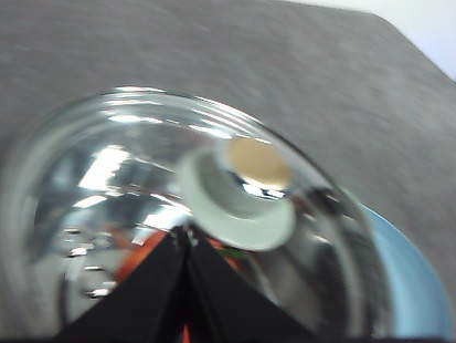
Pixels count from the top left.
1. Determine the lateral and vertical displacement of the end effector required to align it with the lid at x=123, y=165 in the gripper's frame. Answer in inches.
1.7 left, 2.6 down
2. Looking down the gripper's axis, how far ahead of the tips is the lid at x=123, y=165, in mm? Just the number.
204
